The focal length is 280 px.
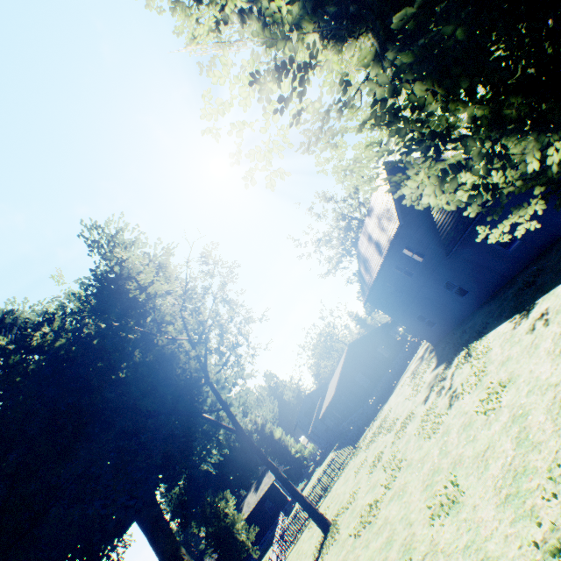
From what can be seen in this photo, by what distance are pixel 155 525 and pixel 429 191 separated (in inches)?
1368

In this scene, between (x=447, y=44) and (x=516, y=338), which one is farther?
(x=516, y=338)

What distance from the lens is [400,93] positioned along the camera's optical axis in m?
1.54

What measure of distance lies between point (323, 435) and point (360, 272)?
37.7 m

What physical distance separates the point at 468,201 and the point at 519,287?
1600 cm

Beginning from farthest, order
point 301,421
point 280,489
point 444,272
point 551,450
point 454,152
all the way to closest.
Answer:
point 301,421 > point 280,489 > point 444,272 > point 454,152 > point 551,450

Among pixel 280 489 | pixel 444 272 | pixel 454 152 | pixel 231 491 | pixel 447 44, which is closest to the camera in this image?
pixel 447 44

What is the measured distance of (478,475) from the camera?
6.88 metres

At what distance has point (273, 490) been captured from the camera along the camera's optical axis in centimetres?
4228

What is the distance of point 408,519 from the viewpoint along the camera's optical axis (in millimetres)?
8523

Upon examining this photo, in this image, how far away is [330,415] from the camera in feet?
158

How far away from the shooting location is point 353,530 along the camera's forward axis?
40.0ft

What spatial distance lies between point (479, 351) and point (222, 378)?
18.8 meters

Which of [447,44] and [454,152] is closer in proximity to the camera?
[447,44]

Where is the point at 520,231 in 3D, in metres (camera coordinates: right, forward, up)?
(1.95, 2.29, 0.40)

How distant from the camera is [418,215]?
1969cm

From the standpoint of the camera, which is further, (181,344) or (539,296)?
(181,344)

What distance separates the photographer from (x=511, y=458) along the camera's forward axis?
20.3 ft

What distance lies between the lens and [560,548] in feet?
13.2

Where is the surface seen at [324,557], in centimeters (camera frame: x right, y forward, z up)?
(210, 1332, -1317)

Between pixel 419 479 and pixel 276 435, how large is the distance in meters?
50.8

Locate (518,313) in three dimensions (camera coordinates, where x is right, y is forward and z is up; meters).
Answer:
(9.78, 11.52, -1.35)

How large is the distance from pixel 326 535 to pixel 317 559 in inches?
60.2
